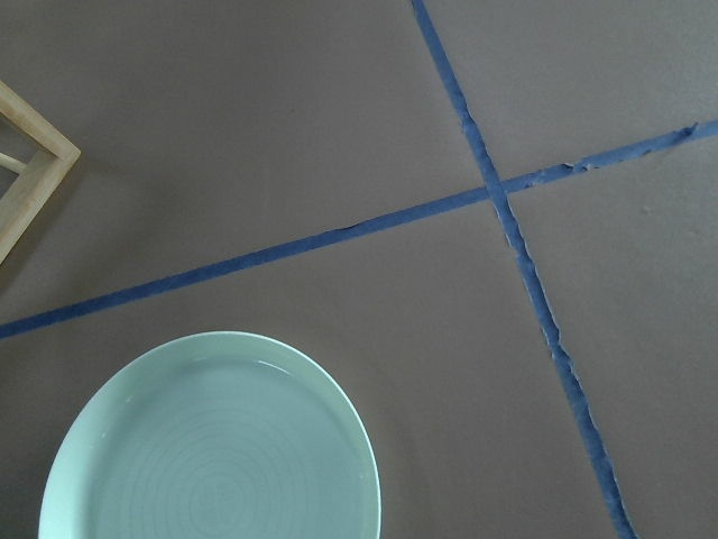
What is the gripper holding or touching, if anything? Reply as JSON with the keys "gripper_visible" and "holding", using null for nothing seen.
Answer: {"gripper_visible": false, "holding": null}
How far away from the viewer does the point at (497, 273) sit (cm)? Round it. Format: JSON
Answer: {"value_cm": 31}
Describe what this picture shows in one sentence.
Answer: A pale green round plate and the corner of a wooden frame sit on a grey-brown surface crossed by two strips of blue tape.
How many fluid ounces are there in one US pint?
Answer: There are 16 US fluid ounces in one US pint.
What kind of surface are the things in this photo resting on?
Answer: A plain grey-brown surface
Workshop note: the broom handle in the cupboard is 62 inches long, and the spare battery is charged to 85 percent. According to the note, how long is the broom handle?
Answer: 62 inches
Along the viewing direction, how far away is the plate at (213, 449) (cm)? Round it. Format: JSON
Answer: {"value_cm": 30}
